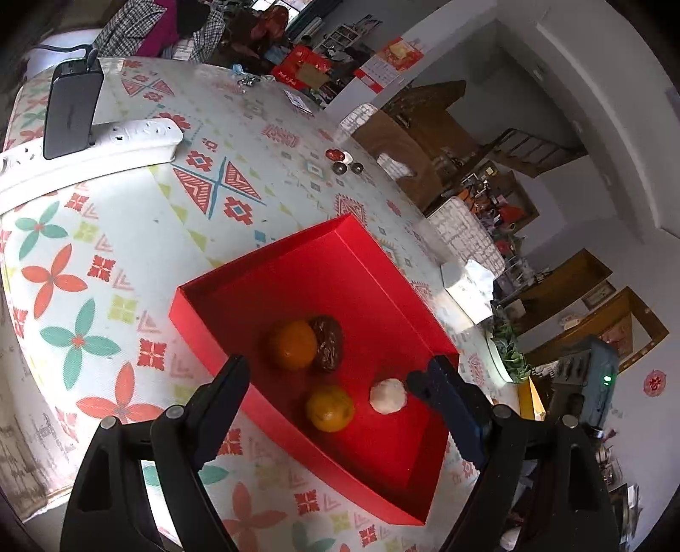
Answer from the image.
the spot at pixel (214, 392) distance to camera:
8 cm
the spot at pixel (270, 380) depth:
16 cm
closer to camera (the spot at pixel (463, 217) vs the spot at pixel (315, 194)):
the spot at pixel (315, 194)
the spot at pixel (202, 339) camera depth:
12 cm
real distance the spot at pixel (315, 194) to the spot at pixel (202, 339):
28 cm
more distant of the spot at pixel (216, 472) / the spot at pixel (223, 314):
the spot at pixel (223, 314)
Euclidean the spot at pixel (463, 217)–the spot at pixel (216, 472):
107 cm
